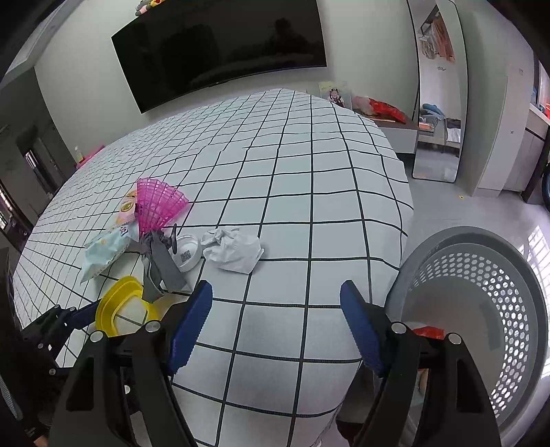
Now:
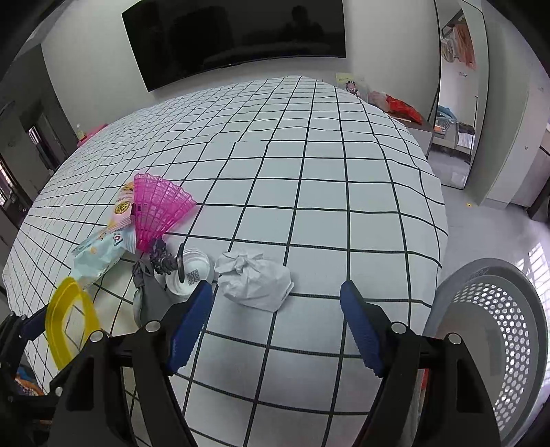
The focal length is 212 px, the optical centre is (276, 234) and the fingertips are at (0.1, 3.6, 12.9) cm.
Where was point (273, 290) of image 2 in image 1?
[246, 253]
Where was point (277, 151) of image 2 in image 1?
[255, 155]
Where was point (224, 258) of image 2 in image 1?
[208, 234]
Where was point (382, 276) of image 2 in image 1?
[341, 240]
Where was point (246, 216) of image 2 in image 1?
[228, 207]
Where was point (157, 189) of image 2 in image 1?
[156, 190]
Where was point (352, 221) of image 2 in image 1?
[315, 201]
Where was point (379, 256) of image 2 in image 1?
[338, 225]
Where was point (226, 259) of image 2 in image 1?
[210, 235]
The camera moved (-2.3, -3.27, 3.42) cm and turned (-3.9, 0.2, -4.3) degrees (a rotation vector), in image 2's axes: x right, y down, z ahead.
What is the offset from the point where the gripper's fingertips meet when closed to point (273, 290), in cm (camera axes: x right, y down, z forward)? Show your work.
Match in image 1: (246, 253)
Lens distortion: small
Corrected for the turn = (246, 253) rotated by (3.9, -0.2, 4.3) degrees = (245, 236)
Parallax in y = 236 - 290 = -54 px
Pixels from centre = 236 - 234 = 2 px
Depth = (focal length * move down - pixels from centre * move ahead) / parallax = (212 * (-3.27) - 2 * 3.42) / (-54) = (-693.24 - 6.84) / (-54) = -700.08 / (-54) = 13.0 cm
Right of the camera: about -0.2 cm
Down from the camera: about 3.6 cm
From the fingertips = (right, down, depth) - fingertips = (-0.2, 3.6, 13.0) - (0.1, 3.6, 12.9) = (-0.3, 0.0, 0.1) cm
If I closed now, would that point be between the fingertips? yes
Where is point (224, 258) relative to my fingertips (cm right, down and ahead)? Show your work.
Match in image 1: (208, 234)
Lens distortion: small
Corrected for the turn = (208, 234) rotated by (3.9, -0.2, 4.3) degrees = (208, 214)
Parallax in y = 214 - 258 = -44 px
Pixels from centre = 214 - 234 = -20 px
Depth = (focal length * move down - pixels from centre * move ahead) / parallax = (212 * (-3.27) - (-20) * 3.42) / (-44) = (-693.24 - (-68.4)) / (-44) = -624.84 / (-44) = 14.2 cm
Right of the camera = (x - centre x) * depth / focal length = (224 - 276) * 14.2 / 212 = -3.5 cm
Down from the camera = (y - centre y) * depth / focal length = (258 - 234) * 14.2 / 212 = 1.6 cm
From the fingertips = (right, down, depth) - fingertips = (-3.5, 1.6, 14.2) - (0.1, 3.6, 12.9) = (-3.6, -2.0, 1.3) cm
If I closed now, would that point be between the fingertips? no
